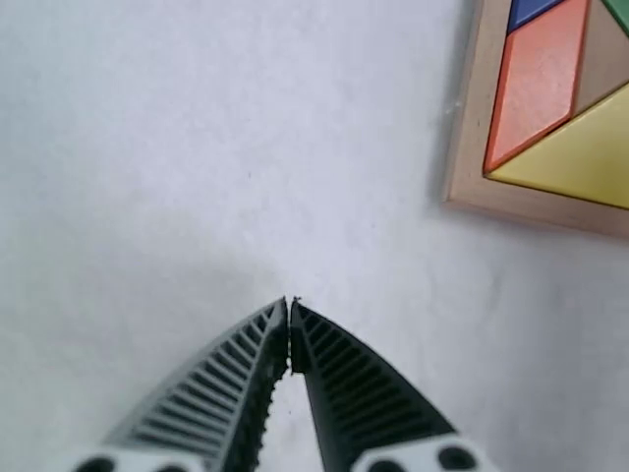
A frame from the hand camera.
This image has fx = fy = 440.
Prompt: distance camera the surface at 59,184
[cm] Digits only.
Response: 14.8

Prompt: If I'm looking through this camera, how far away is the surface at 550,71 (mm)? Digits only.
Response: 157

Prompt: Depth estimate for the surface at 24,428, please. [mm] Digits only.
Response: 140

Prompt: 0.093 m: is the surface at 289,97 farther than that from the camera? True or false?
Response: True

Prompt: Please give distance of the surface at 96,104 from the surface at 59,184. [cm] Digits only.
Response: 3.0

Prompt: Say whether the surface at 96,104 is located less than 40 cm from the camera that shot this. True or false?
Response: True

